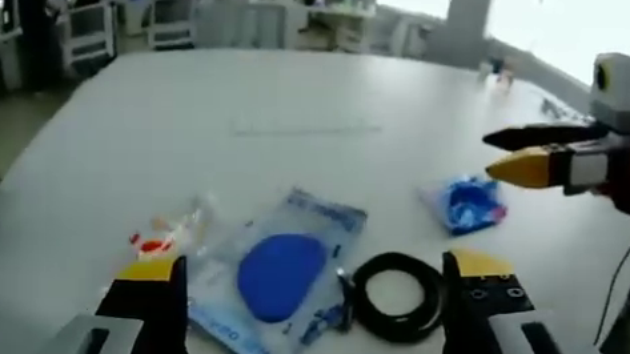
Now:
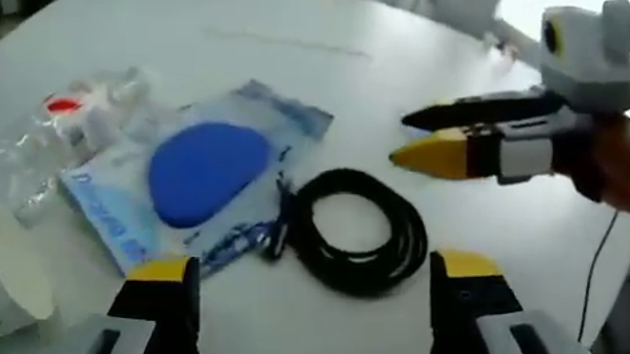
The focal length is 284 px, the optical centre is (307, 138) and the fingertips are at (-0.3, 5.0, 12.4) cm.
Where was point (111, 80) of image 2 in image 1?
[184, 216]
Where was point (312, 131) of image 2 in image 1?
[352, 228]
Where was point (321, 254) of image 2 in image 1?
[378, 320]
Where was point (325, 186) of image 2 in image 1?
[372, 269]
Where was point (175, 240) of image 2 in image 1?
[275, 332]
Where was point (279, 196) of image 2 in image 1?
[340, 285]
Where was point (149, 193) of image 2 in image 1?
[244, 301]
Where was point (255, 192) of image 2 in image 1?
[322, 285]
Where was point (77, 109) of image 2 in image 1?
[168, 248]
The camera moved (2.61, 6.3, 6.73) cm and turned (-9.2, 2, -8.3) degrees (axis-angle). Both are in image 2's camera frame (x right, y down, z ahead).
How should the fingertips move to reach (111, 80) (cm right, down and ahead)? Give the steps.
In image 1: (184, 216)
Lens distortion: too large to triangulate
Estimated depth ≈ 19.0 cm
Right of the camera ≈ -16.2 cm
Down from the camera ≈ -4.8 cm
Offset = (right, down, depth) - fingertips = (-16.2, -4.8, 19.0) - (-0.3, 5.0, 12.4) = (-15.9, -9.8, 6.6) cm
Is that point where the fingertips would close? no
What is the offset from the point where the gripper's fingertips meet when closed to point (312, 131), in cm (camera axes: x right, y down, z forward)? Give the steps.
In image 1: (352, 228)
Lens distortion: too large to triangulate
Estimated depth ≈ 25.6 cm
Right of the camera = (x - centre x) × depth / focal length = (312 - 307) × 25.6 / 284 = 0.5 cm
Down from the camera = (y - centre y) × depth / focal length = (131 - 138) × 25.6 / 284 = -0.6 cm
Offset = (right, down, depth) - fingertips = (0.5, -0.6, 25.6) - (-0.3, 5.0, 12.4) = (0.8, -5.6, 13.2) cm
Is that point where the fingertips would close? no
